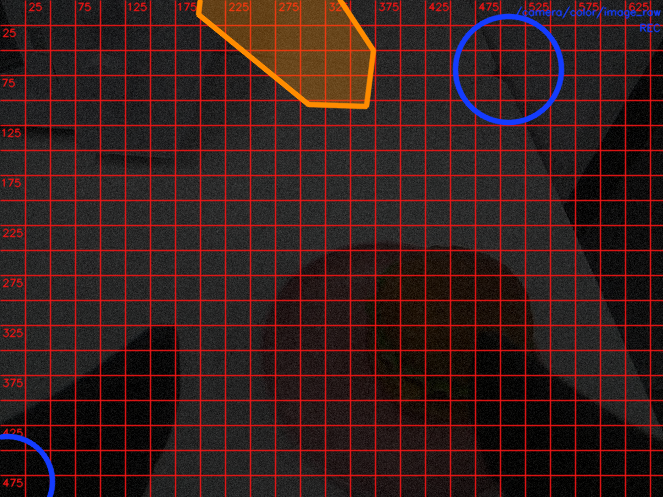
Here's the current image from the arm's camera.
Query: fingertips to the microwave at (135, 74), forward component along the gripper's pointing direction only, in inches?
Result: Looking down the gripper's axis, the fingertips are behind the microwave at (135, 74) by 14.7 in.
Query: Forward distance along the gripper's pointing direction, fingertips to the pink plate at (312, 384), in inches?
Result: Moving straight along its axis, the tool tip reaches the level of the pink plate at (312, 384) after 7.8 in.
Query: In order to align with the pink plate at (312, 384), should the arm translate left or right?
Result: In the photo, the pink plate at (312, 384) is found to the left of the gripper.
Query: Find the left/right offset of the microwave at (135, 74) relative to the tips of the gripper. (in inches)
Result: The left/right displacement of the microwave at (135, 74) relative to the tool tip is 6.5 in to the left.
